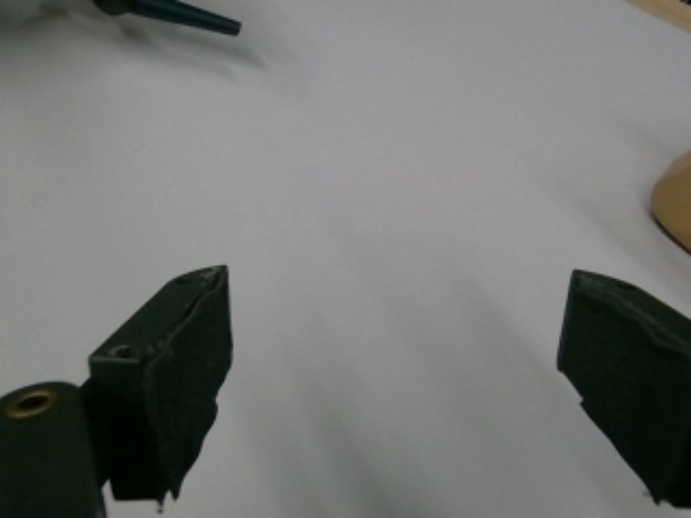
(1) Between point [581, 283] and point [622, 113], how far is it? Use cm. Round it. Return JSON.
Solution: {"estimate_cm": 25}
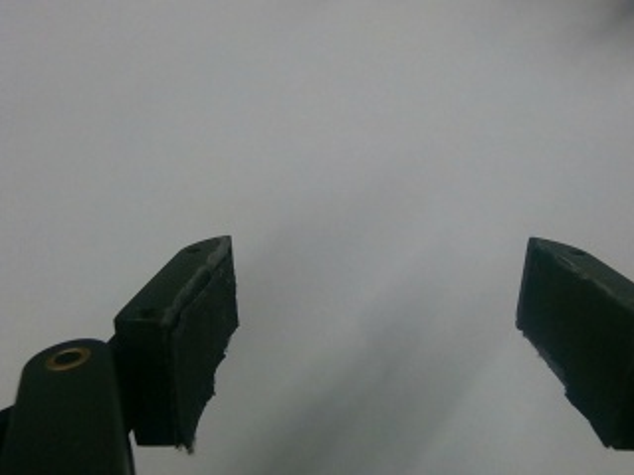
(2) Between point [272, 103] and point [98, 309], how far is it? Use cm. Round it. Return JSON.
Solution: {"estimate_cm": 14}
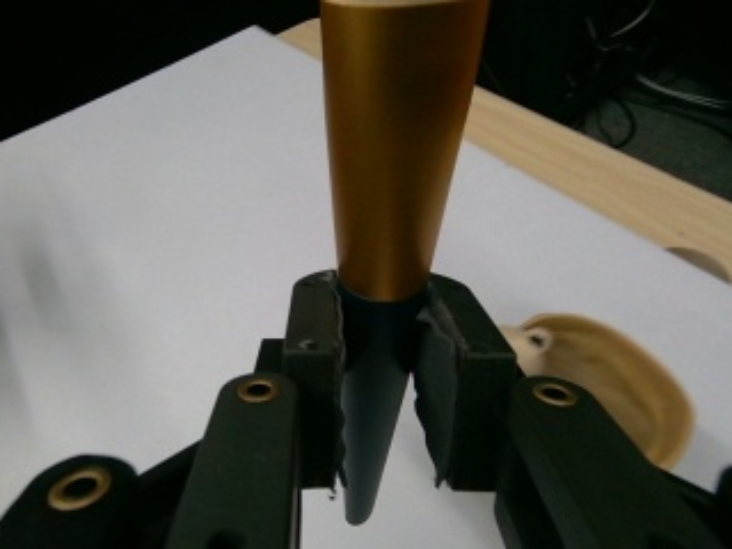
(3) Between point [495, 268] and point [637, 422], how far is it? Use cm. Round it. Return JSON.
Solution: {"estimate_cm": 14}
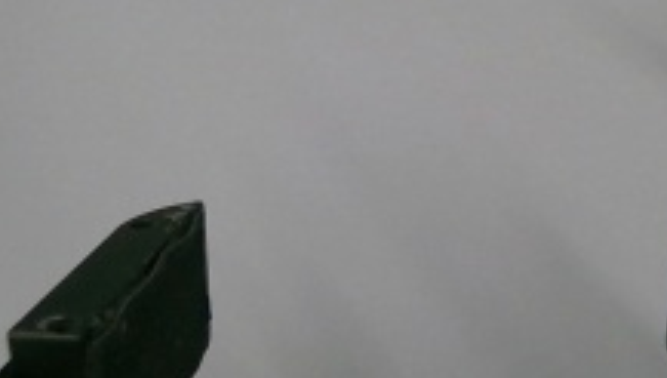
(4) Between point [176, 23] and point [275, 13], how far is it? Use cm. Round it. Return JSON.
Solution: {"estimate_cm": 4}
